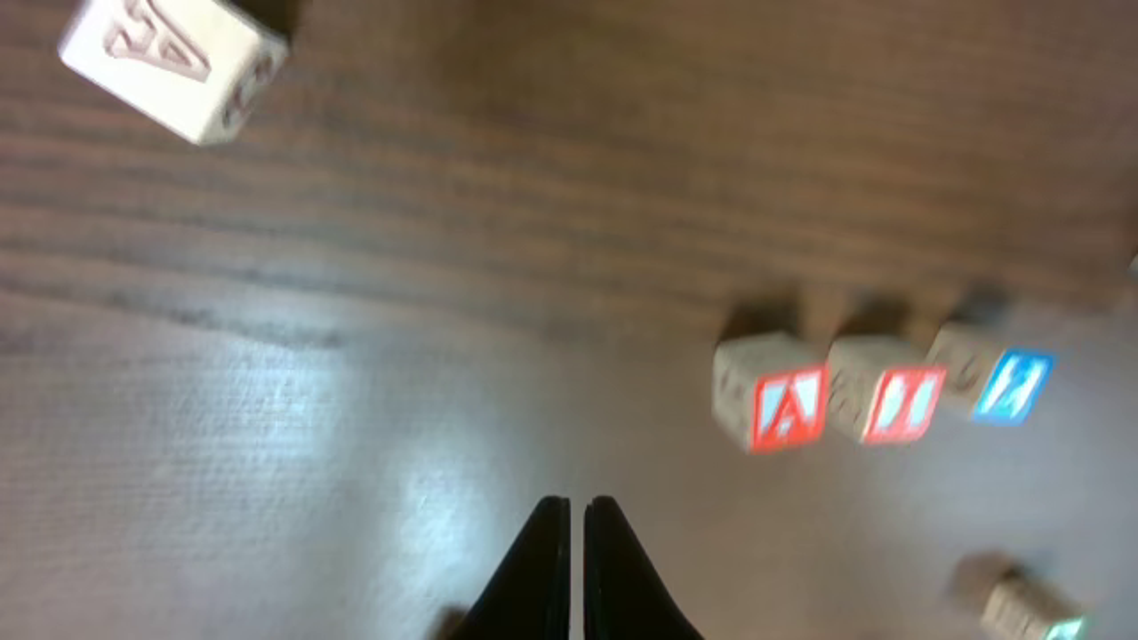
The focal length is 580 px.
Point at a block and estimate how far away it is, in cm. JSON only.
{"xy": [769, 393], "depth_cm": 20.1}
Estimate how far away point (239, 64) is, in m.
0.131
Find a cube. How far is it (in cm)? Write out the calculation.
Location: (886, 384)
Edge pixels: (886, 336), (886, 443)
Span in pixels = 443 - 336 = 107 px
Real span ≈ 4.3 cm
Distance from the camera = focal length * real span / span in pixels = 580 * 4.3 / 107 = 23.3 cm
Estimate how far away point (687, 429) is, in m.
0.236
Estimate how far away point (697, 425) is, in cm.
23.7
